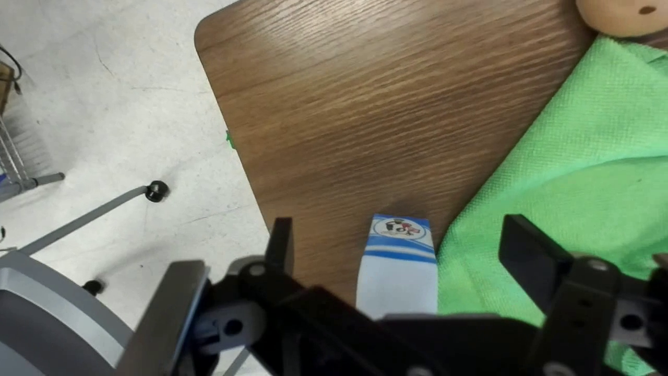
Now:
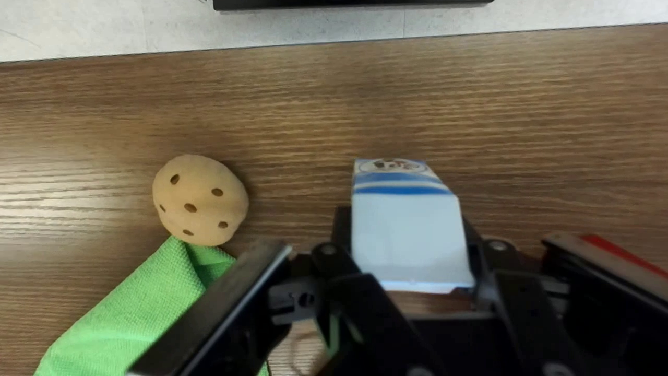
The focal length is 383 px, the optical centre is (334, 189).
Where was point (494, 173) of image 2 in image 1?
out of view
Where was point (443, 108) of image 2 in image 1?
out of view
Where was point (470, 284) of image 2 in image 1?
on the gripper
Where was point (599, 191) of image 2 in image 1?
out of view
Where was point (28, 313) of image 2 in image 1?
[418, 199]
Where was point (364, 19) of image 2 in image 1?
out of view
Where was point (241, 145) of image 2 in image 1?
out of view
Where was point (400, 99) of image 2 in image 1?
out of view
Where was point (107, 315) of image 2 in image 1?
[540, 152]
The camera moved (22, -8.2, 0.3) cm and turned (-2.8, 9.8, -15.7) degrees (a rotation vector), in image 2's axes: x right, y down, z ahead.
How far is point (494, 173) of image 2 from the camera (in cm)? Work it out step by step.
Same point in image 1: out of view, so can't triangulate
Depth by eye ≈ 21.3 cm
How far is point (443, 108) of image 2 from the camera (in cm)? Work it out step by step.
Same point in image 1: out of view, so can't triangulate
Depth by eye ≈ 20.8 cm
